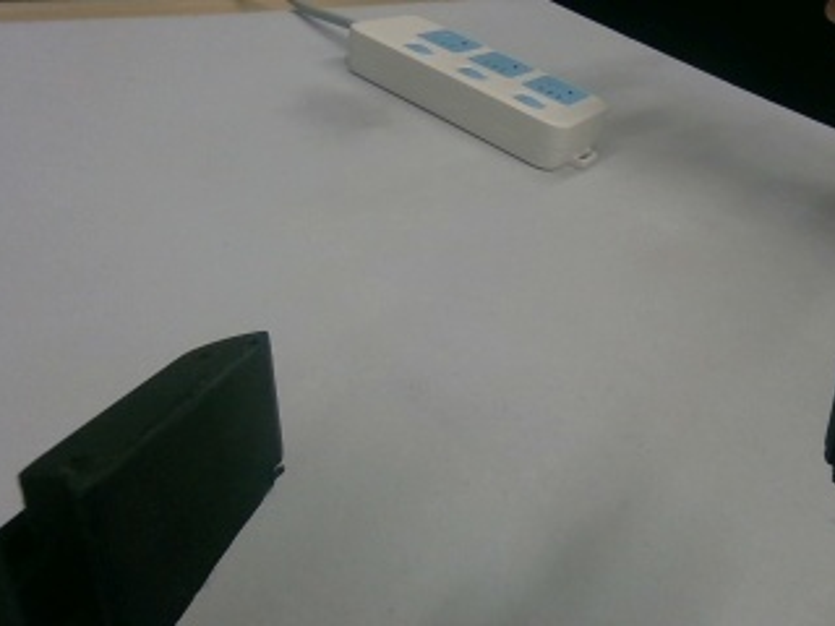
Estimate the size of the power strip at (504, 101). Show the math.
Physical size ≈ 17.0 cm
Endpoints: (350, 31), (594, 143)
Size in the image = sqrt((594 - 350)^2 + (143 - 31)^2) = 268 px
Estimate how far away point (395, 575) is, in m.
0.15
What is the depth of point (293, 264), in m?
0.23
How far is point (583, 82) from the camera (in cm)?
44.8
